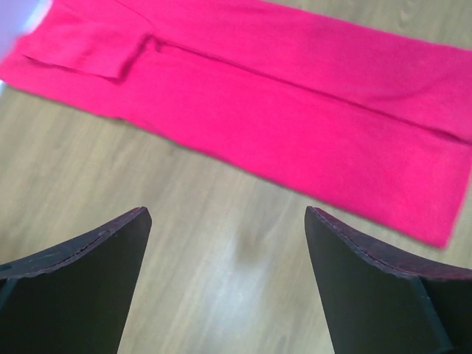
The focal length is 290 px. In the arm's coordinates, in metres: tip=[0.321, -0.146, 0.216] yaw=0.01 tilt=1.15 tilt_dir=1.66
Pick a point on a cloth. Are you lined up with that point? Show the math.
Cloth: at (348, 113)
Where the gripper would land if lowered straight down: (265, 236)
Error right in the picture ~ 0.106 m
Error up in the picture ~ 0.143 m
Picture right, in the arm's axes = (cos(yaw), sin(yaw)) = (cos(0.01), sin(0.01)) = (1.000, 0.010)
Picture up, in the arm's axes = (-sin(yaw), cos(yaw)) = (-0.010, 1.000)
Move = error right * picture right + error up * picture up = 0.106 * (1.000, 0.010) + 0.143 * (-0.010, 1.000) = (0.105, 0.144) m
New position = tip + move = (0.321, -0.146) + (0.105, 0.144) = (0.426, -0.002) m
Length of the move = sqrt(0.105**2 + 0.144**2) = 0.178 m
Lined up (within 0.02 m)? 0.178 >= 0.02, so no
